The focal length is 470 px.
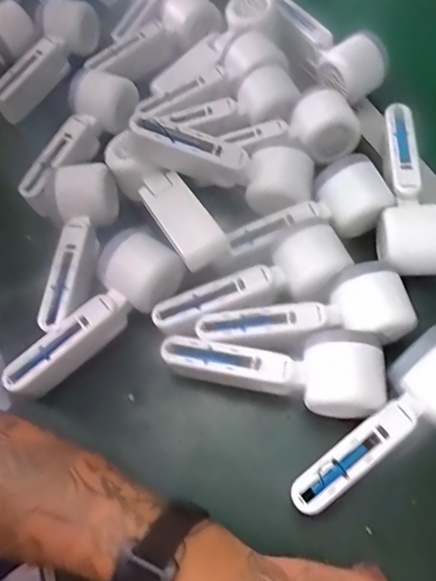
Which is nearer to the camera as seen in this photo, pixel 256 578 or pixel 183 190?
pixel 256 578

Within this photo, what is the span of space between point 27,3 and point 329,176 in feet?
1.719

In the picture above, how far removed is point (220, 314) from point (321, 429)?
11.9 centimetres

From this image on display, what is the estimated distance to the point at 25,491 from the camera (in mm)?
301

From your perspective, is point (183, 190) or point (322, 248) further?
point (183, 190)

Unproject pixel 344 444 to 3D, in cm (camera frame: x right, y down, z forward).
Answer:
(8.8, 10.7, 32.3)

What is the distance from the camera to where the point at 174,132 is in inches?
15.40

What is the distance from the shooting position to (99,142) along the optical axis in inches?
19.26

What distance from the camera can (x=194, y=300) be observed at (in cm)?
38.1

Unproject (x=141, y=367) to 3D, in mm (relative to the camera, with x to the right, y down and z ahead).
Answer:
(-65, 65, 397)

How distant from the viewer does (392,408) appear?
1.073 feet

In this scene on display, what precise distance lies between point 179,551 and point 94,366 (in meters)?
0.179

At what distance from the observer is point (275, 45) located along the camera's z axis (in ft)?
1.618

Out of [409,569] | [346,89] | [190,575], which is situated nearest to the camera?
[190,575]

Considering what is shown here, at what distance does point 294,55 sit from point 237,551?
468mm

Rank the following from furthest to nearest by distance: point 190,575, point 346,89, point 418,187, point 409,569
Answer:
point 346,89 > point 418,187 > point 409,569 > point 190,575

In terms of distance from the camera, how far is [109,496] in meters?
0.298

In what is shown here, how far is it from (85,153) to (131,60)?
0.406ft

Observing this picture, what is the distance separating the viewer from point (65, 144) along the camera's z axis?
0.457 metres

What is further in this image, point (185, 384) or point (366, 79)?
point (366, 79)

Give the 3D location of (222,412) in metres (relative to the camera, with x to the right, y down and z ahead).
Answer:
(0.003, 0.099, 0.379)

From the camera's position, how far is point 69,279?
0.399 m

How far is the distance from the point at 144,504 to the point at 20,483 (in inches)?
3.19
